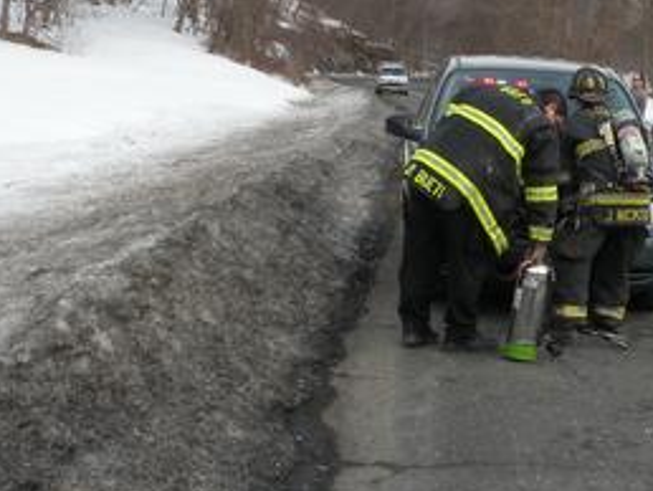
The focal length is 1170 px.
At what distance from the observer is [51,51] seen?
40.0 m

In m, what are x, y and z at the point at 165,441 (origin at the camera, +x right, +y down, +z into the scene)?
(-0.64, 0.80, 4.95)

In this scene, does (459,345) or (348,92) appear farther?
(348,92)

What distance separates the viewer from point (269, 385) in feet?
20.1

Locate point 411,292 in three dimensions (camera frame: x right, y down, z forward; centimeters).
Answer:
(53, 29, 724)

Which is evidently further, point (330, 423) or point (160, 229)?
point (160, 229)

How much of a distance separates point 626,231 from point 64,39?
1555 inches

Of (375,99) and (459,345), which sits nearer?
(459,345)

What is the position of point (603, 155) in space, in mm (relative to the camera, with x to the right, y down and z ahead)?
(1738, -566, 7217)

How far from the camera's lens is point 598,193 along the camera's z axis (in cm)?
721

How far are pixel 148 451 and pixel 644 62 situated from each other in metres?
70.2

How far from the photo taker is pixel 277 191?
36.4ft

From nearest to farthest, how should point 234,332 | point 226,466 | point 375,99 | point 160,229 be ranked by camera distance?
point 226,466 → point 234,332 → point 160,229 → point 375,99

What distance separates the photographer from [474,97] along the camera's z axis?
7.01 m

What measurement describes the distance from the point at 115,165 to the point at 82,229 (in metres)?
5.98

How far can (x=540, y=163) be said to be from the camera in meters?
6.91

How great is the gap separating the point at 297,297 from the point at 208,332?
163cm

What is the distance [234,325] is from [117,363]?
1362 mm

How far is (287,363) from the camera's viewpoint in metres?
6.61

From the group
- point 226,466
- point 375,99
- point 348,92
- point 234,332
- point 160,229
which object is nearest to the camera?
point 226,466

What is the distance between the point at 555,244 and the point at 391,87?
174 ft

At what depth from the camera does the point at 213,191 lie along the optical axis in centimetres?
1154

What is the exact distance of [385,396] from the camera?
618cm
